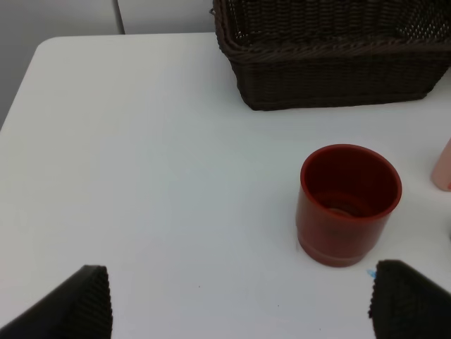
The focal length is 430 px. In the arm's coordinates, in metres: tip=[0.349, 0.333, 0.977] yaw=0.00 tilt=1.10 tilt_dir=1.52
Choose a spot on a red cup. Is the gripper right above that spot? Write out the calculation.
Red cup: at (349, 203)
Going straight down, the gripper lands: below the picture
Offset right in the picture ≈ 0.145 m
Offset up in the picture ≈ 0.200 m
Picture right, in the arm's axes = (cos(yaw), sin(yaw)) = (cos(0.00), sin(0.00)) = (1.000, 0.000)
Picture up, in the arm's axes = (-sin(yaw), cos(yaw)) = (0.000, 1.000)
Move = offset right * picture right + offset up * picture up = 0.145 * (1.000, 0.000) + 0.200 * (0.000, 1.000) = (0.145, 0.200) m
Target = tip + move = (0.349, 0.333) + (0.145, 0.200) = (0.494, 0.533) m
Length of the move = sqrt(0.145^2 + 0.200^2) = 0.247 m
Lined up (within 0.02 m)? 0.247 >= 0.02, so no
